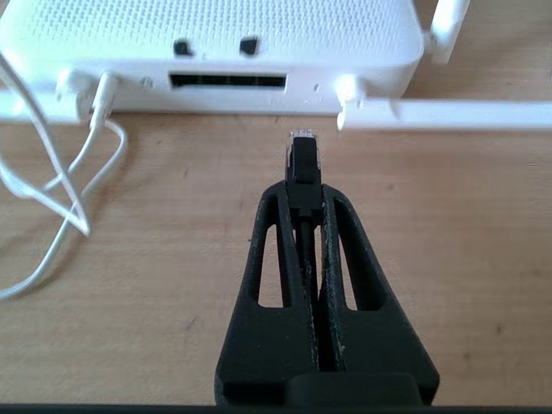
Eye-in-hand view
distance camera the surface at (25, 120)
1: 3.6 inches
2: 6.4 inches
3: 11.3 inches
2
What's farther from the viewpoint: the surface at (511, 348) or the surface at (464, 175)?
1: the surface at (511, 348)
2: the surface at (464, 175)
2
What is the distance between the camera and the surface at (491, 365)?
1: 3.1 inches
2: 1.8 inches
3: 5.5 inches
3
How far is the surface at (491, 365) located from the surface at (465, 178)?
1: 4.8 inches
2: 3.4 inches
2
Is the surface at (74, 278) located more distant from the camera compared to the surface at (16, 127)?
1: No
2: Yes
1
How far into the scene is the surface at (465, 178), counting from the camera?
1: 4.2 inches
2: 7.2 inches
2
